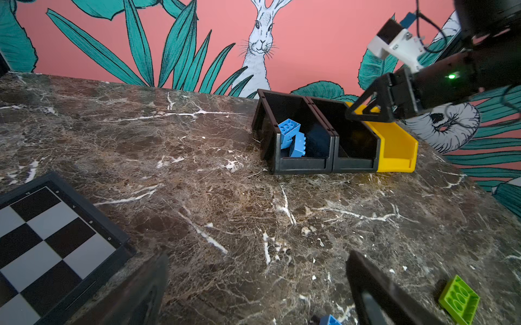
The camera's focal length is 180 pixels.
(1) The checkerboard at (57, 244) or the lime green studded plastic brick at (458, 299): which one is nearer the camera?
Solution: checkerboard
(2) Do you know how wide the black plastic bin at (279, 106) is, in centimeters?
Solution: 17.8
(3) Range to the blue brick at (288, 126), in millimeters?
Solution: 377
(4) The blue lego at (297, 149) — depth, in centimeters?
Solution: 36.1
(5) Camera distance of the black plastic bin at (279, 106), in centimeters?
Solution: 42.5
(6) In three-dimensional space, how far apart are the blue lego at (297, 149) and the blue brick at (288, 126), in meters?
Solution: 0.050
